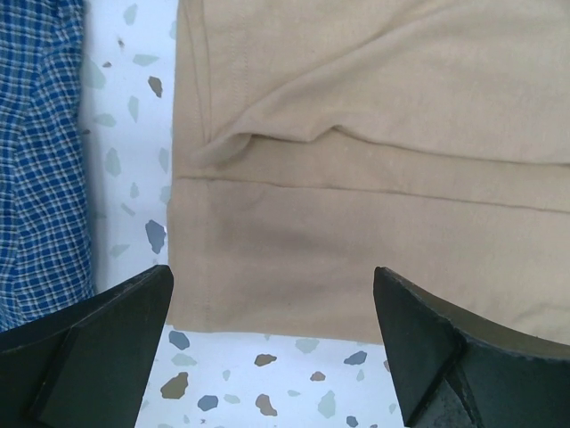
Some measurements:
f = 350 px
camera range to the spot at (61, 60): 19 cm
real distance the spot at (203, 236) to the spot at (101, 361): 13 cm
more distant of the spot at (267, 323) / the spot at (101, 361): The spot at (267, 323)
the spot at (61, 209) range from camera: 20 cm
the spot at (203, 236) depth: 22 cm
range to the spot at (251, 393): 24 cm
distance the spot at (267, 323) to the spot at (251, 393): 6 cm
depth to the spot at (28, 52): 19 cm
